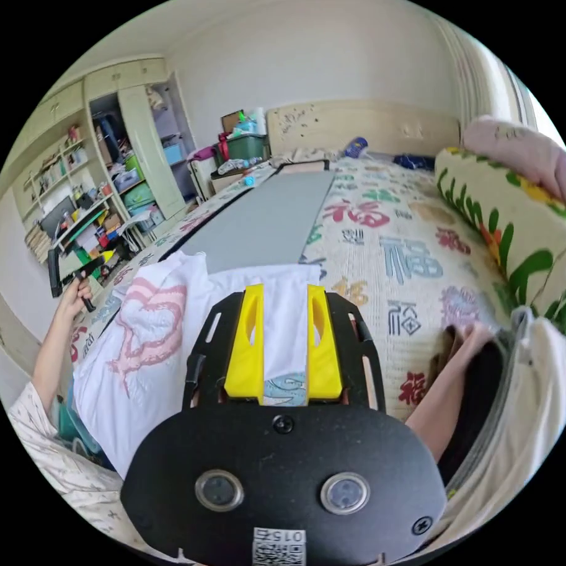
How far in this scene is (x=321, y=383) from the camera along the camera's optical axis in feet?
0.195

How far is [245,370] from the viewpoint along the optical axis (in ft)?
0.215

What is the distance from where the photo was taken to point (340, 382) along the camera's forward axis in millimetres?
59

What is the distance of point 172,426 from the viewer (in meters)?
0.039

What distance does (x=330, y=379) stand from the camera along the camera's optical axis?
60 mm

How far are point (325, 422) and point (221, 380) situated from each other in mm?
42

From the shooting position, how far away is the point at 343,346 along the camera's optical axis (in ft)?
0.241

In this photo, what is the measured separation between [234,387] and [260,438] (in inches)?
0.94

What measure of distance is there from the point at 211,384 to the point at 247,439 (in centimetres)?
2.8

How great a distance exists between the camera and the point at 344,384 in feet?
0.192

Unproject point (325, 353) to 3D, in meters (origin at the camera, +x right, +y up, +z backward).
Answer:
(0.018, -0.030, -0.071)

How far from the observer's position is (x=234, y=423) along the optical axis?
1.66 inches

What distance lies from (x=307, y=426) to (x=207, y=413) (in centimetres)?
3.2

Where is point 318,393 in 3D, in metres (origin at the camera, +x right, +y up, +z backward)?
(0.013, -0.041, -0.056)

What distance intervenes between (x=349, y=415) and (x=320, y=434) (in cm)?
1.1

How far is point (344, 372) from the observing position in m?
0.063

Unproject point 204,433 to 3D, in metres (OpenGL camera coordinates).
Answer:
(-0.025, -0.046, -0.039)

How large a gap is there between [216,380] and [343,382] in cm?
5.1
